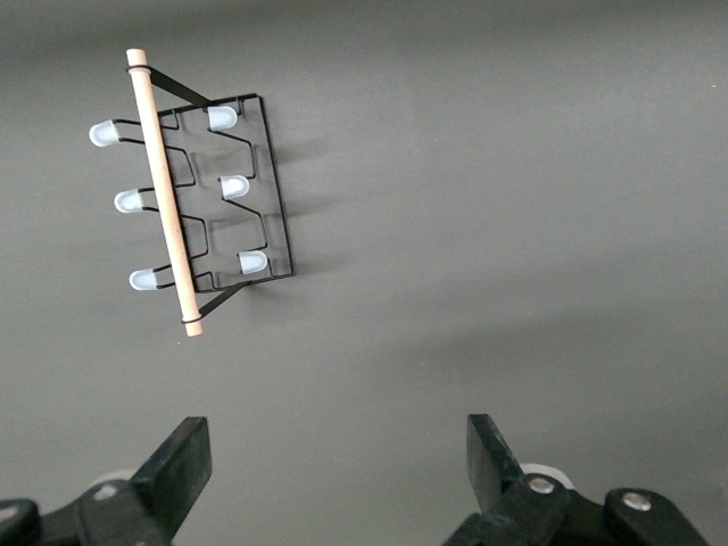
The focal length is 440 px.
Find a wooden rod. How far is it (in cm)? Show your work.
Location: (134, 56)
Opposite edges: (134, 49), (195, 335)
Span in pixels = sqrt((195 - 134)**2 + (335 - 49)**2) = 292 px
True span ~ 24.2 cm
Distance = focal length * true span / span in pixels = 440 * 24.2 / 292 = 36.5 cm
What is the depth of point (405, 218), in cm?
56.3
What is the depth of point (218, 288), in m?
0.576
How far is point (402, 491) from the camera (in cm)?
62.7
